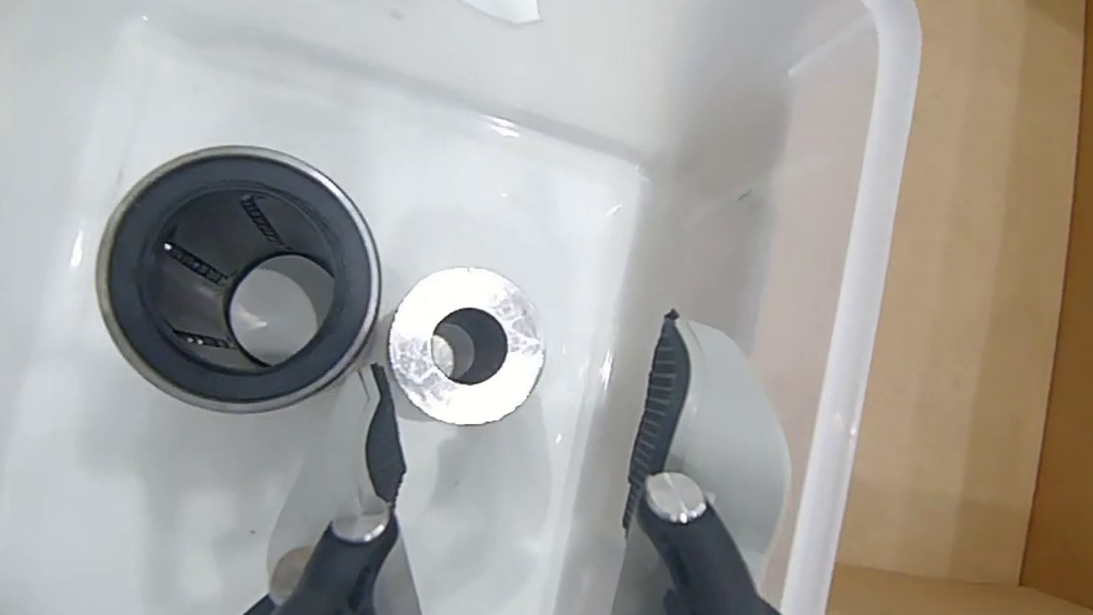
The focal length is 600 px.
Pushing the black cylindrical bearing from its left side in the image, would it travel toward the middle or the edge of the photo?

the middle

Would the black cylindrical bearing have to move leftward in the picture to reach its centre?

no

